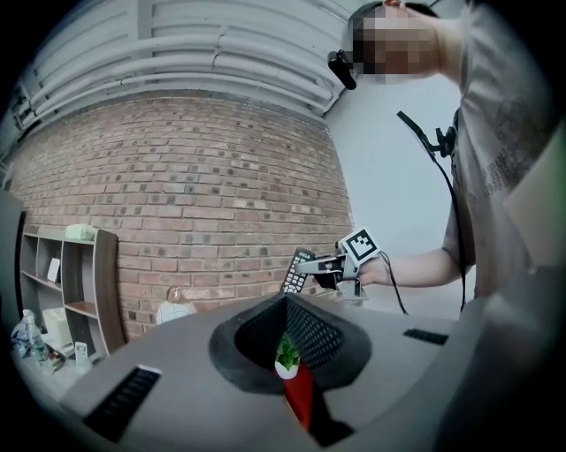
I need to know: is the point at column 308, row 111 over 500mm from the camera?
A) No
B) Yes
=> B) Yes
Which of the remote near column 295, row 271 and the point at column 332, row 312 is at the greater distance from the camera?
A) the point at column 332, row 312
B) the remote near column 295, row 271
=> B) the remote near column 295, row 271
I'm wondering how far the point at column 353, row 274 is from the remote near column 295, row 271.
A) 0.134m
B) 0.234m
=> A) 0.134m
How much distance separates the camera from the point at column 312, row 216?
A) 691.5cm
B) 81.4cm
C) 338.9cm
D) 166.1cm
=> B) 81.4cm
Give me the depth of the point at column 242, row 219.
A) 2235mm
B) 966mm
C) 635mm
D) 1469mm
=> C) 635mm
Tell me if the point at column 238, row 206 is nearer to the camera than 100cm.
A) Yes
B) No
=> A) Yes
